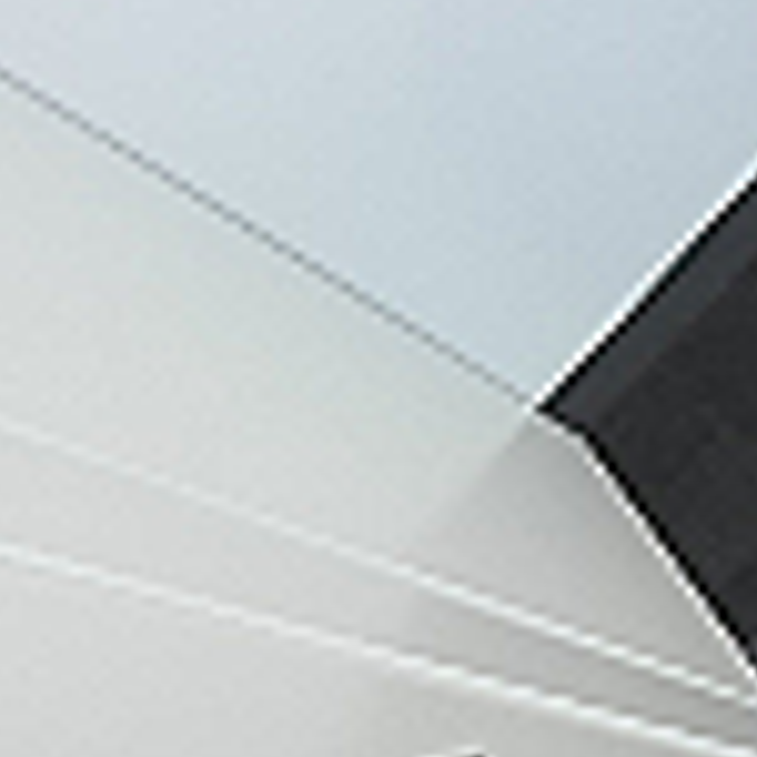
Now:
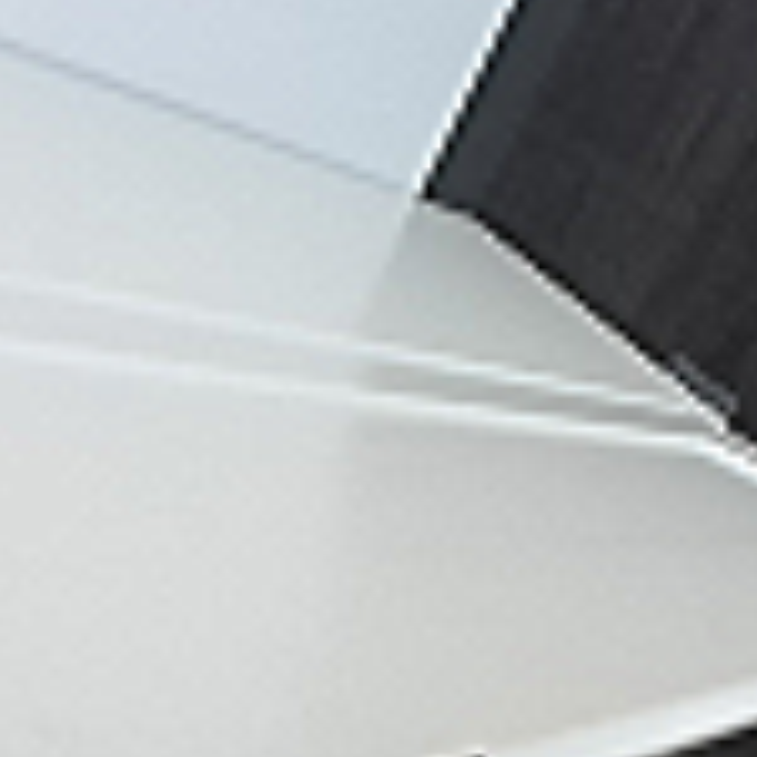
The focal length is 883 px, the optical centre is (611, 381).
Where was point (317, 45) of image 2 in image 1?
[496, 260]
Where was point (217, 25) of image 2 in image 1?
[417, 227]
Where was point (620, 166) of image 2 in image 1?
[741, 435]
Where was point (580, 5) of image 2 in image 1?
[736, 273]
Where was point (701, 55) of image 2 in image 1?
out of view
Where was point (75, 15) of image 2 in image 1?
[303, 197]
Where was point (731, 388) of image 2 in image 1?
out of view
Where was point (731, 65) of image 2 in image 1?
out of view
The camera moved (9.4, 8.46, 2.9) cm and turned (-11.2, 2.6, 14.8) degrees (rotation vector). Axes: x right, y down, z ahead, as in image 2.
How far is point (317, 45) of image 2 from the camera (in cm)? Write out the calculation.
In image 1: (496, 260)
Lens distortion: small
With the camera's turn undone = (496, 260) rotated by (11.2, -2.6, -14.8) degrees = (398, 119)
Shift in x = 398 - 317 = 81 px
Pixels from centre = 398 - 611 = -213 px
Depth = (focal length × move right - pixels from centre × move ahead) / shift = (883 × 9.4 - (-213) × 2.9) / 81 = (8300.2 - (-617.7)) / 81 = 8917.9 / 81 = 110.1 cm
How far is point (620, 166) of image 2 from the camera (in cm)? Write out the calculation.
In image 1: (741, 435)
Lens distortion: small
With the camera's turn undone = (741, 435) rotated by (11.2, -2.6, -14.8) degrees = (689, 233)
Shift in x = 689 - 620 = 69 px
Pixels from centre = 689 - 611 = 78 px
Depth = (focal length × move right - pixels from centre × move ahead) / shift = (883 × 9.4 - 78 × 2.9) / 69 = (8300.2 - 226.2) / 69 = 8074 / 69 = 117.0 cm
